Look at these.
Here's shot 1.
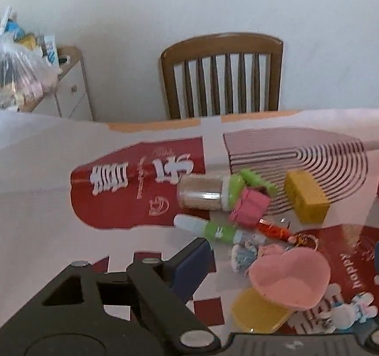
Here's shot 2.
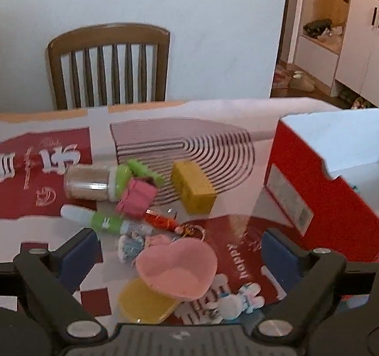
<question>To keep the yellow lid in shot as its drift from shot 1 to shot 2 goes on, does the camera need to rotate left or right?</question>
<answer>left</answer>
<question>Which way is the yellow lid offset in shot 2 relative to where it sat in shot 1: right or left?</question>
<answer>left</answer>
